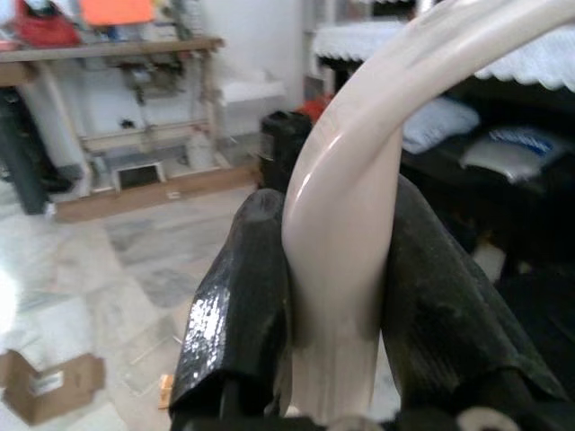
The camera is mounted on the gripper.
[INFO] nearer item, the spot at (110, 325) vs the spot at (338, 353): The spot at (338, 353)
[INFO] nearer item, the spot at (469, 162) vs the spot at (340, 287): The spot at (340, 287)
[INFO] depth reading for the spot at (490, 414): 7.0 cm
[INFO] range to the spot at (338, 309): 6.9 cm
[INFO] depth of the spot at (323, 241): 6.2 cm
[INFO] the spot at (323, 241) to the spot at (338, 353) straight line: 3.0 cm
